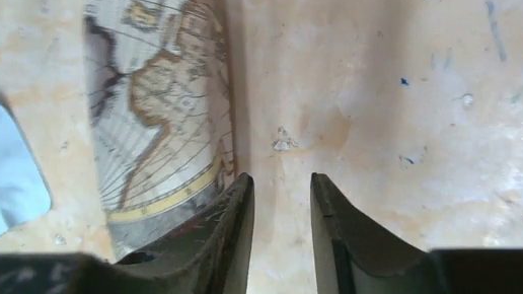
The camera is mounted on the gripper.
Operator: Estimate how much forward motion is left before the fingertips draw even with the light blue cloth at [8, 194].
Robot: About 5.1cm, forward only.
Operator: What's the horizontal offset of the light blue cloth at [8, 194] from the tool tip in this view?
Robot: It's 18.2cm to the left.
